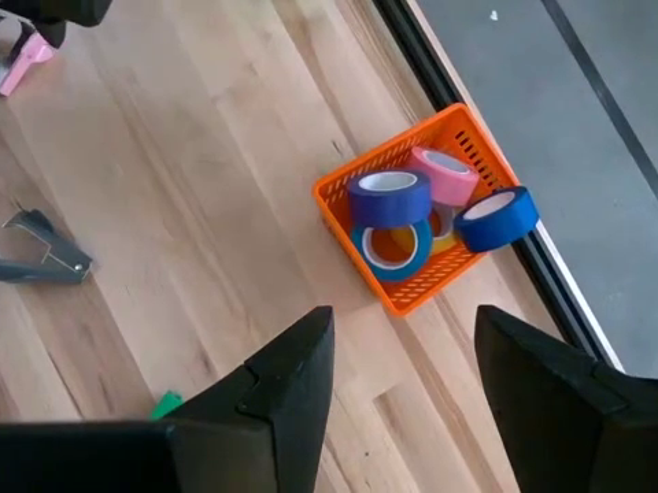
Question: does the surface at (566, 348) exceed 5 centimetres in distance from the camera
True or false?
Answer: true

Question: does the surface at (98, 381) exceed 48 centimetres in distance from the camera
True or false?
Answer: false

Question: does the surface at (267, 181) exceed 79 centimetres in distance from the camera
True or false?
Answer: false

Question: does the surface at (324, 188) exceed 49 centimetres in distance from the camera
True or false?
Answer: false

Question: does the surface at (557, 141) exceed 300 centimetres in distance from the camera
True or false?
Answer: false

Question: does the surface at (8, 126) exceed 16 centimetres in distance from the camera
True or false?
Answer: true

